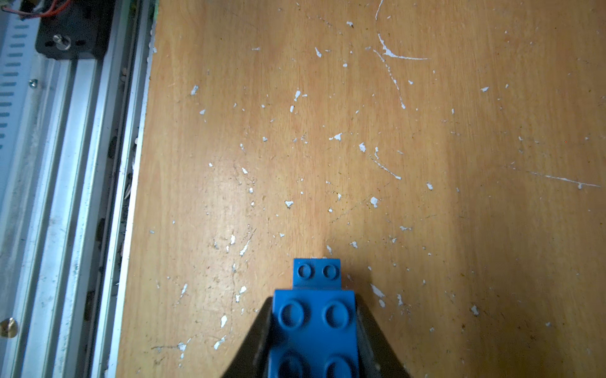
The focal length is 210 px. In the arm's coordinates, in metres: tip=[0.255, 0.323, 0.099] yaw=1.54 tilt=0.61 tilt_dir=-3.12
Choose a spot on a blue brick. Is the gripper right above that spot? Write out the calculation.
Blue brick: at (314, 343)
Where the gripper would land: (308, 308)
Offset right in the picture ≈ 0.003 m
Offset up in the picture ≈ -0.002 m
Picture right, in the arm's axes = (cos(yaw), sin(yaw)) = (cos(1.54), sin(1.54)) = (0.031, 1.000)
Picture up, in the arm's axes = (-sin(yaw), cos(yaw)) = (-1.000, 0.031)
Move = offset right × picture right + offset up × picture up = 0.003 × (0.031, 1.000) + (-0.002) × (-1.000, 0.031) = (0.002, 0.003) m
Target = tip + move = (0.255, 0.323) + (0.002, 0.003) = (0.257, 0.326) m
Distance to move = √(0.002² + 0.003²) = 0.004 m
Lined up (within 0.02 m)? 0.004 < 0.02, so yes
